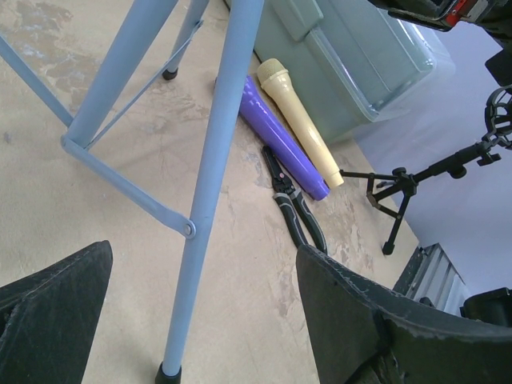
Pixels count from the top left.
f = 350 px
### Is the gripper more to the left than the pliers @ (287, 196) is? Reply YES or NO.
YES

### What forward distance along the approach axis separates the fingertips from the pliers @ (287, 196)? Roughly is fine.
9 in

